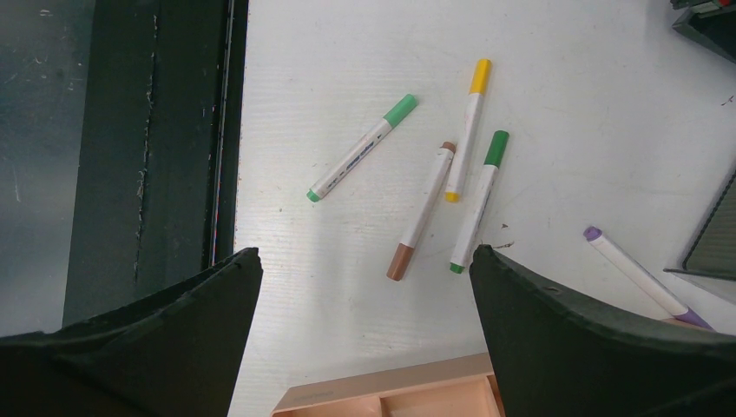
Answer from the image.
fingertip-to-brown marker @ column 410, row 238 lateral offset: 35 mm right
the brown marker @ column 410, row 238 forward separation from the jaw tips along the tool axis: 98 mm
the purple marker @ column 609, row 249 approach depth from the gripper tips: 87 mm
